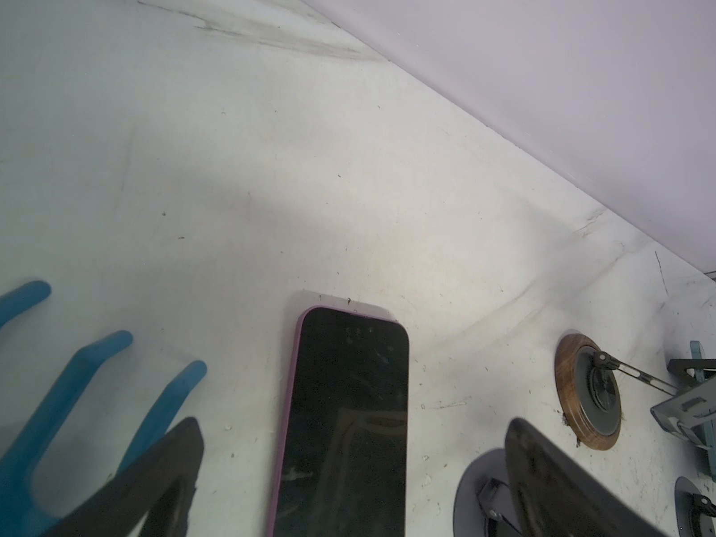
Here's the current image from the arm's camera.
If you stretched a string from the purple-cased phone at pixel (343, 418) straight to point (249, 359), how long would it be? Use a full sentence. Measured point to point, the purple-cased phone at pixel (343, 418) and point (249, 359) are 2.2 in apart.
If you stretched a string from point (175, 139) straight to point (588, 439), how long would it be? Use a full sentence. Measured point to point, point (175, 139) and point (588, 439) are 14.5 in apart.
If you stretched a string from point (50, 429) straight to point (184, 179), how long would it be? Use a full sentence. Measured point to point, point (50, 429) and point (184, 179) are 4.4 in apart.
If you stretched a string from point (456, 185) straight to point (131, 411), how long would it be? Use a full sentence. Measured point to point, point (456, 185) and point (131, 411) are 10.5 in apart.
Tell me the distance from the viewpoint to point (175, 139). Use a full sentence. From the viewpoint of this photo, point (175, 139) is 6.4 in away.
Please report the distance between the lens and point (456, 185). Use a full sentence. The z-distance from the camera to point (456, 185) is 10.8 in.
I'd like to know which is nearer the camera: point (184, 179) or point (131, 411). Use a full sentence. Point (184, 179) and point (131, 411) differ in depth, and the closer of them is point (131, 411).
